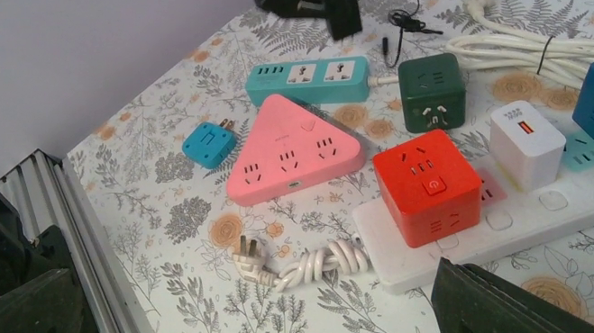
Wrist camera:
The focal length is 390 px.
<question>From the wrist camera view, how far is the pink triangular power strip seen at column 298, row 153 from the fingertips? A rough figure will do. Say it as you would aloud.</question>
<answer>Three hundred twenty-two millimetres</answer>
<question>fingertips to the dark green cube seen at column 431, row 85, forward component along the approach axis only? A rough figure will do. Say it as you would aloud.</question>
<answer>Two hundred ninety-five millimetres</answer>
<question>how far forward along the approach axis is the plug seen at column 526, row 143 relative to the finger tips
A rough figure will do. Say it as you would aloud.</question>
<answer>One hundred eighty-six millimetres</answer>
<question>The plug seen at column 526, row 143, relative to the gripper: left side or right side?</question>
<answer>Right</answer>
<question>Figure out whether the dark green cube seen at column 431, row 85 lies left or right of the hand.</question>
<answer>Right</answer>
